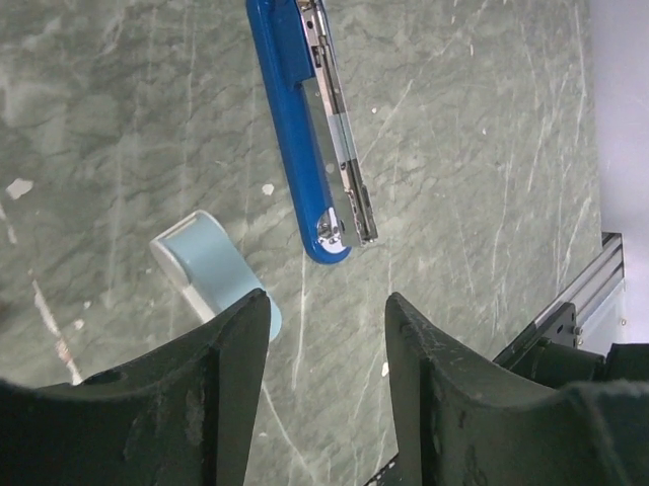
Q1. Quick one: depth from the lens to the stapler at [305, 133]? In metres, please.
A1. 0.239 meters

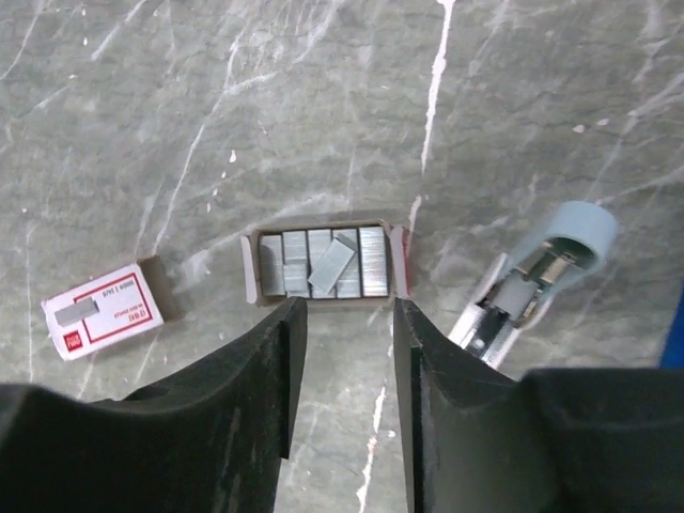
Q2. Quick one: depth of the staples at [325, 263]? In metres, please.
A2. 0.232 meters

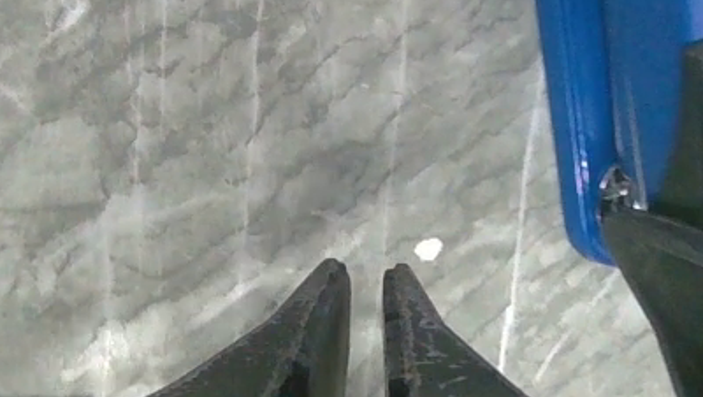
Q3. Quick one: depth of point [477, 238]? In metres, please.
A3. 0.196 meters

